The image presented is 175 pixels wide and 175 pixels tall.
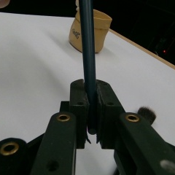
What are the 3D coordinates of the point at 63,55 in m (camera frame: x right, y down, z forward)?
(-0.047, -0.062, 0.309)

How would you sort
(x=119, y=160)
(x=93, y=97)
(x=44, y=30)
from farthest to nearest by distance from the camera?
1. (x=44, y=30)
2. (x=93, y=97)
3. (x=119, y=160)

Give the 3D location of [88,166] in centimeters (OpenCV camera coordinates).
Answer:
(0.1, 7.3, 14.6)

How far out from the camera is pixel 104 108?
0.078 metres

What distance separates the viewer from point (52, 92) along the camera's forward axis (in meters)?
0.214

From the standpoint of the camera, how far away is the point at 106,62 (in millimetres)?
335

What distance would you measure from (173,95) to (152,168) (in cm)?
29.1

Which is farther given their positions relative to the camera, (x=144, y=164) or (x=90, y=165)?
(x=90, y=165)

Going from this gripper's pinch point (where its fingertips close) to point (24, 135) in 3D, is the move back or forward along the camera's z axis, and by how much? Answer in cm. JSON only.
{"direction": "forward", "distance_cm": 3.9}

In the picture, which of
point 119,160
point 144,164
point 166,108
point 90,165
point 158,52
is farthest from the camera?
point 158,52

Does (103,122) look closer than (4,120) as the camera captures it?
Yes

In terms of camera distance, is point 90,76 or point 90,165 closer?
point 90,76

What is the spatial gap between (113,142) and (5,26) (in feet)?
1.210

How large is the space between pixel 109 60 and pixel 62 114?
29.1cm

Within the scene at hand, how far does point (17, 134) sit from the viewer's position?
0.149 m

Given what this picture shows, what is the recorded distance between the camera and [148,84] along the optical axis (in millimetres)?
311

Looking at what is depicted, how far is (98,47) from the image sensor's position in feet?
1.148

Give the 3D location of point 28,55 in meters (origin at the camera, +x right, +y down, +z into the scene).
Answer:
(-0.104, -0.056, 0.273)

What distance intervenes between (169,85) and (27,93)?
277 mm

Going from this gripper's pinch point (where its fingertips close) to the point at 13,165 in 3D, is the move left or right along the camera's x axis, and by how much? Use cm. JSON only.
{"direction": "left", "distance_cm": 2.2}

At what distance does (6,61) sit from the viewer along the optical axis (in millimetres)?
239

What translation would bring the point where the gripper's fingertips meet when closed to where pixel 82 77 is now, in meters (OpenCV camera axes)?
(-0.008, -0.023, 0.151)

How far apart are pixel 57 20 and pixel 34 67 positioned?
29.9 centimetres

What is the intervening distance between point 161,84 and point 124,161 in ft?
0.953

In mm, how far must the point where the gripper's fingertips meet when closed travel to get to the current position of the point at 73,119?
45

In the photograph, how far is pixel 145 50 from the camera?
0.541m

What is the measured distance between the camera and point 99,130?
0.083 m
